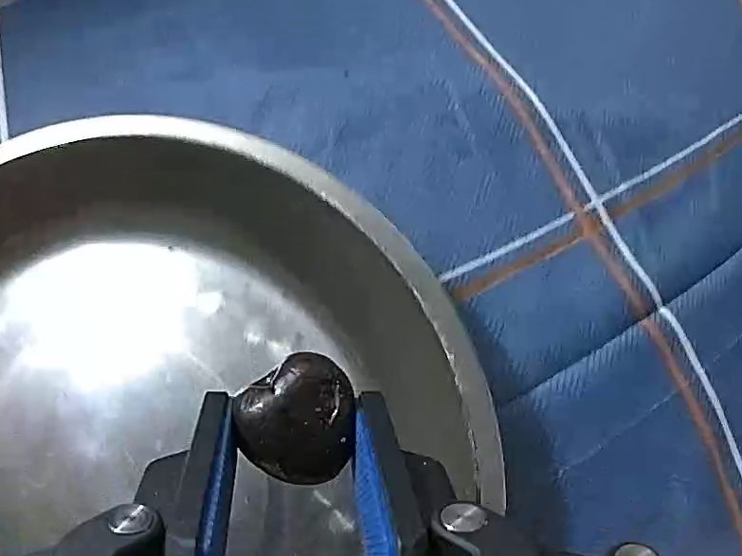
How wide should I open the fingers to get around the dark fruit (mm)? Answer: roughly 26 mm
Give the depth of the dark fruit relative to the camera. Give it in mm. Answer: roughly 110 mm
